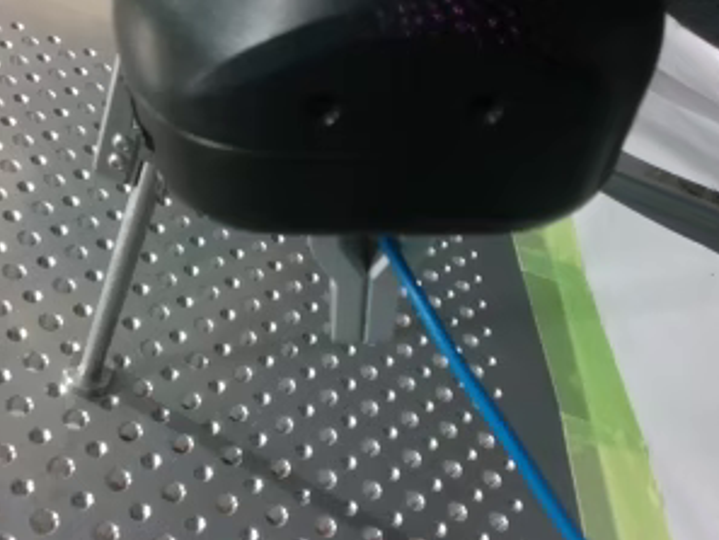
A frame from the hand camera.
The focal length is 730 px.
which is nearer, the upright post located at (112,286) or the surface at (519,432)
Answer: the upright post located at (112,286)
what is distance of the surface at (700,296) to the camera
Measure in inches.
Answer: 20.7 inches
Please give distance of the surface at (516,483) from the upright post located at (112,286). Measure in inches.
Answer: 8.0 inches
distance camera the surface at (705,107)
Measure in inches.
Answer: 31.5 inches
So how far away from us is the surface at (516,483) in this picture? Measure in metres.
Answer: 0.337 metres
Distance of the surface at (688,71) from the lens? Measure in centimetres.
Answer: 85.2 centimetres
